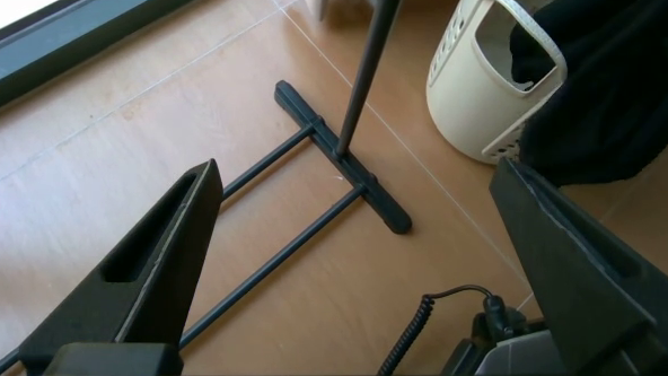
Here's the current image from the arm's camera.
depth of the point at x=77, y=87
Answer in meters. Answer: Roughly 0.759 meters from the viewpoint.
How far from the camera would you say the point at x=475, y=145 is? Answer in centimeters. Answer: The point at x=475, y=145 sits about 72.2 centimeters away.
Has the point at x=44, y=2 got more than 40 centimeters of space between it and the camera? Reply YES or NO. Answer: YES
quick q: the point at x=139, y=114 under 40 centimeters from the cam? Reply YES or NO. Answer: NO
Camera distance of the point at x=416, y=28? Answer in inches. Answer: Maybe 34.5 inches.
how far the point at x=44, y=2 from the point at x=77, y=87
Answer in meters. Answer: They're about 0.176 meters apart.
